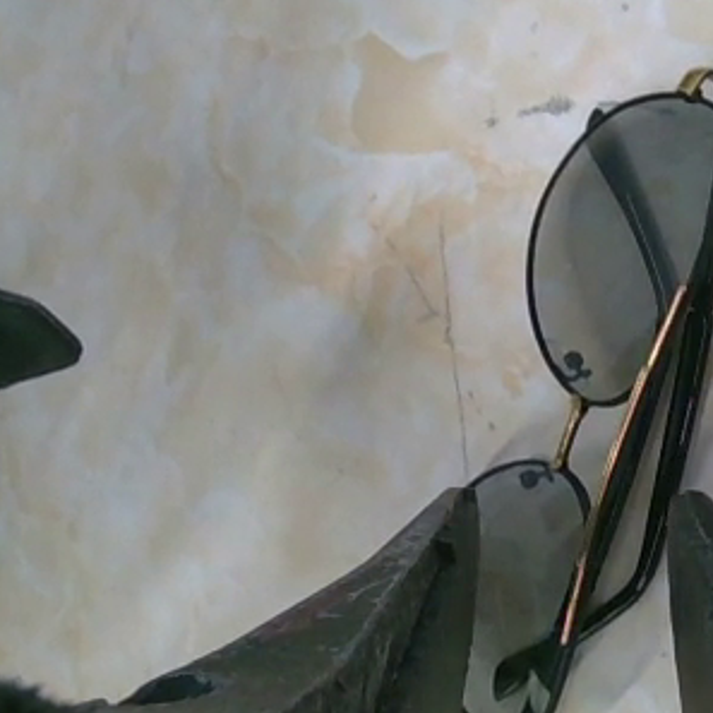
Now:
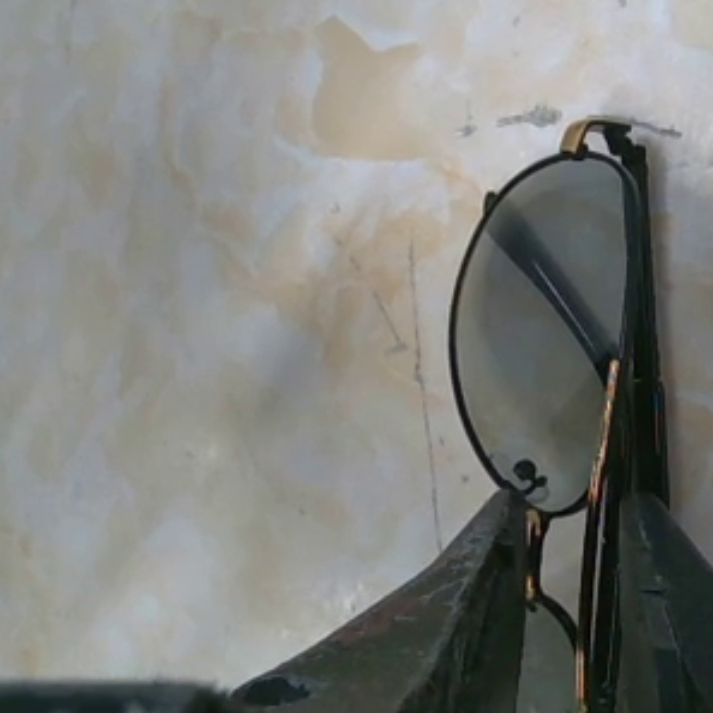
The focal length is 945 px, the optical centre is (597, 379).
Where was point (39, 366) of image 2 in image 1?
[90, 361]
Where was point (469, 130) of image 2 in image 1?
[493, 122]
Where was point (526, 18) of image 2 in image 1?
[542, 24]
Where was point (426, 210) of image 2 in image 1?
[455, 193]
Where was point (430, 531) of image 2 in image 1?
[461, 476]
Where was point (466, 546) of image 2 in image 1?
on the gripper
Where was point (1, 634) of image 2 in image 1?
[46, 617]
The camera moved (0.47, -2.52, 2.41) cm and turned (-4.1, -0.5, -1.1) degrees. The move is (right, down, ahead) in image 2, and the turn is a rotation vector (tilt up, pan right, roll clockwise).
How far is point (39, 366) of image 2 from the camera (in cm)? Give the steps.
Match in image 1: (90, 361)
Lens distortion: small
With the camera's turn undone = (90, 361) rotated by (4.1, 0.5, 1.1) degrees = (100, 284)
Disparity in y = 284 - 366 = -82 px
Pixels from centre = 284 - 379 = -95 px
Depth = (focal length · move down - pixels from centre · move ahead) / disparity = (945 · (-2.52) - (-95) · 2.41) / (-82) = (-2381.4 - (-228.95)) / (-82) = -2152.45 / (-82) = 26.2 cm
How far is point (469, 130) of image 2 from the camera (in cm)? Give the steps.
Match in image 1: (493, 122)
Lens distortion: small
With the camera's turn undone = (493, 122) rotated by (4.1, 0.5, 1.1) degrees = (505, 46)
Disparity in y = 46 - 130 = -84 px
Pixels from centre = 46 - 379 = -333 px
Depth = (focal length · move down - pixels from centre · move ahead) / disparity = (945 · (-2.52) - (-333) · 2.41) / (-84) = (-2381.4 - (-802.53)) / (-84) = -1578.87 / (-84) = 18.8 cm
